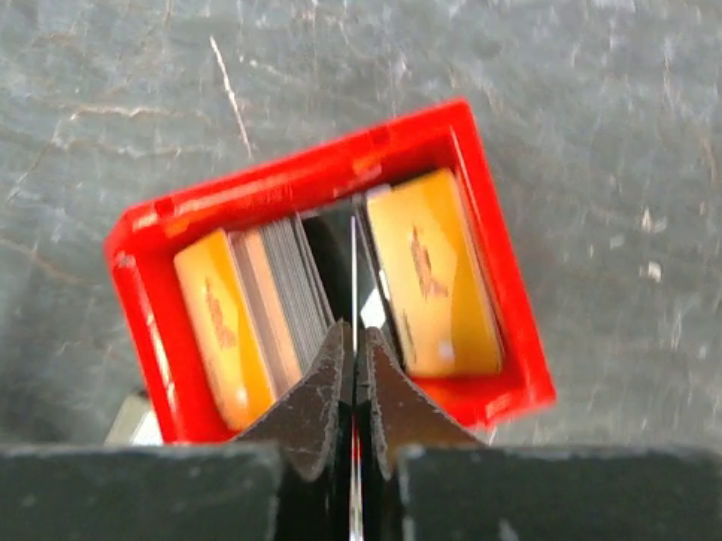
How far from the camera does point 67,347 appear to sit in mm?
320

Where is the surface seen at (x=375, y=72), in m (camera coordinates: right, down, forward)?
(0.007, -0.102, 0.299)

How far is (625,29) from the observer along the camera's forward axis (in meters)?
0.285

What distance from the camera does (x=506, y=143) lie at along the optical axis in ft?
0.959

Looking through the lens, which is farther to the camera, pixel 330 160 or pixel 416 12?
pixel 416 12

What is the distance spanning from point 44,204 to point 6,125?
0.049 meters

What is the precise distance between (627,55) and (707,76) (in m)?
0.040

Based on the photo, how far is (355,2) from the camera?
29.9 cm

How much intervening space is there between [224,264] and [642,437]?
220mm

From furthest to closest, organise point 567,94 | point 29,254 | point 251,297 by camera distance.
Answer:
point 29,254, point 567,94, point 251,297

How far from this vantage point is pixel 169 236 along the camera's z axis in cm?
25.6

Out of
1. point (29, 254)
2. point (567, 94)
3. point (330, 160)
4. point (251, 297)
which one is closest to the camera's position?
point (330, 160)

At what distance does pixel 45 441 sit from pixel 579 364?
29.0cm

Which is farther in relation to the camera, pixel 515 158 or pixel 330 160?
pixel 515 158

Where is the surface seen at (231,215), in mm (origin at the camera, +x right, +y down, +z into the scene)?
(-55, -24, 250)

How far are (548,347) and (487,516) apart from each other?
0.906ft

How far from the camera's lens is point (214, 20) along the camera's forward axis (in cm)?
30.7

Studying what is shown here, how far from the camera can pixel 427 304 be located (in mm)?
259

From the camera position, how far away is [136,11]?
1.022ft

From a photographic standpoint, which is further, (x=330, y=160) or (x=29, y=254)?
(x=29, y=254)

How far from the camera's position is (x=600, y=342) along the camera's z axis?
290mm

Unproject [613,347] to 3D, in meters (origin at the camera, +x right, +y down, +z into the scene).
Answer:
(0.126, 0.039, 0.289)

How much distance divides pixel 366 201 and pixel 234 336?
0.291 ft
